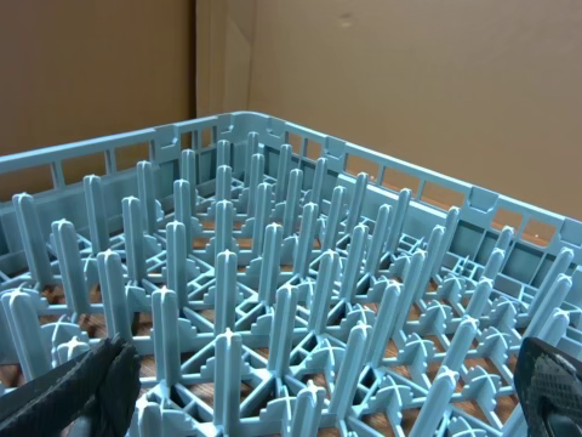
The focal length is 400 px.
less depth (the spot at (75,288) vs the spot at (531,63)) - The spot at (75,288)
the spot at (388,238) depth (from camera) - 409 millimeters
depth at the spot at (454,94) - 547 millimeters
closer to camera (the spot at (124,41) vs the spot at (90,317)) - The spot at (90,317)
depth of the spot at (372,220) - 453 millimeters
